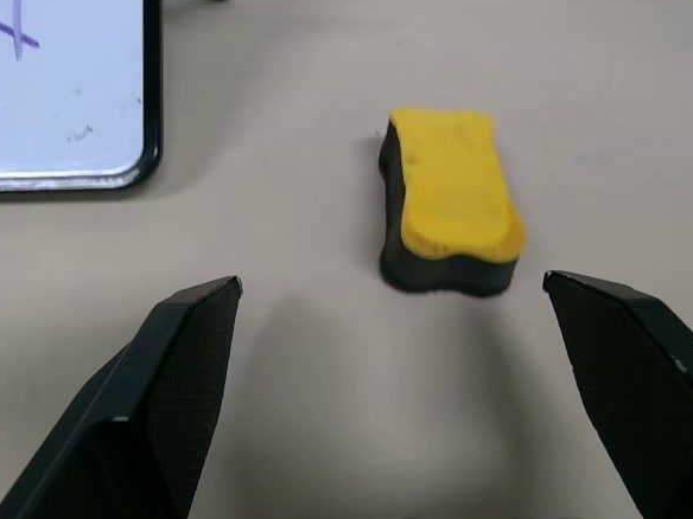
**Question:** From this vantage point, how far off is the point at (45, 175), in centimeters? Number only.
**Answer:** 12.8

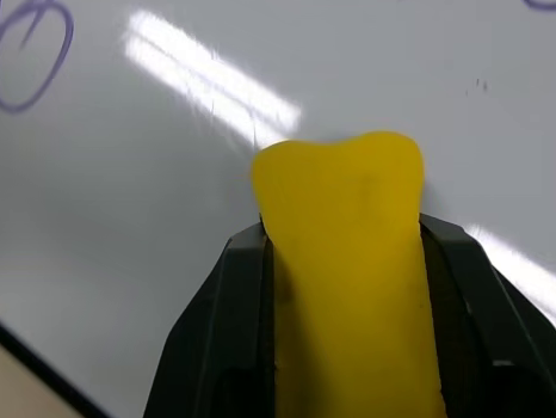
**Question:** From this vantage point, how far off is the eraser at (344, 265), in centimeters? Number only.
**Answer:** 8.9

